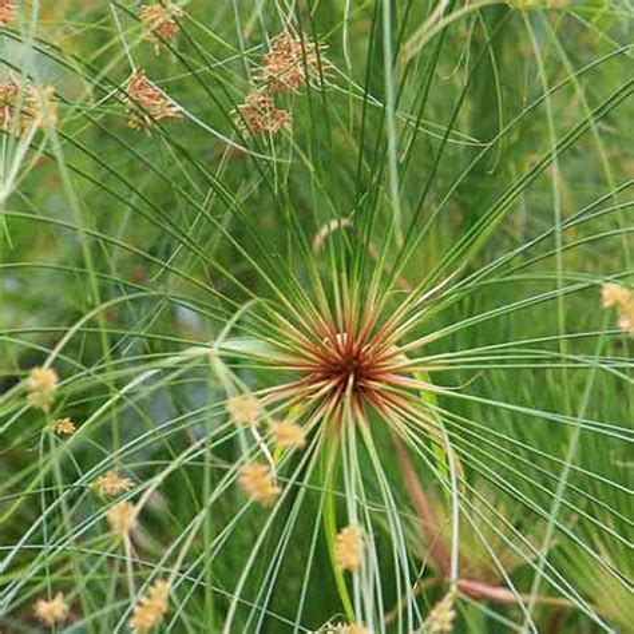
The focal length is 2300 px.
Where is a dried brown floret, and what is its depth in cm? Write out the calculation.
Location: (290, 63)
Endpoints: (258, 80), (325, 47)
Size in the image = √((325 − 258)² + (80 − 47)²) = 75 px
Actual size ≈ 2.5 cm
Distance = focal length × actual size ÷ size in the image = 2300 × 2.5 ÷ 75 = 76.7 cm
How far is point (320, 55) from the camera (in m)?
0.77
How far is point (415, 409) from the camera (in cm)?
74.8
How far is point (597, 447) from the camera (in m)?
0.89
